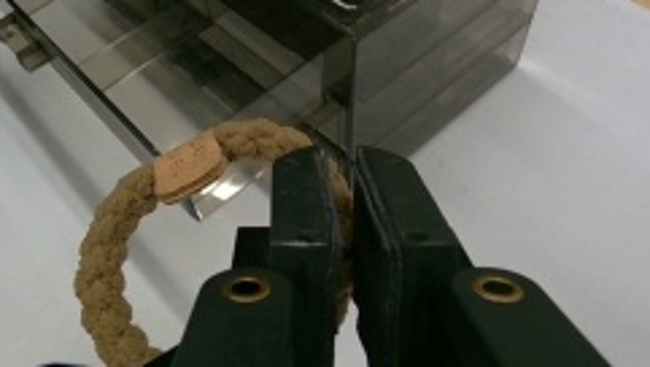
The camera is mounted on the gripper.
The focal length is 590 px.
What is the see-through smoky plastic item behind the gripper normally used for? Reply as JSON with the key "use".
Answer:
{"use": "storing and organizing small items"}
The small leather tag at column 190, row 168 from pixel column 346, row 55, distance? (Unit: cm)
Answer:
11.4
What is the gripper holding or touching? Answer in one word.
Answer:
Rope
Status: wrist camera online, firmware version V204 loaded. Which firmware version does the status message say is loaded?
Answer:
The loaded firmware version is V204.
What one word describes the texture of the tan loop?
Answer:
Braided
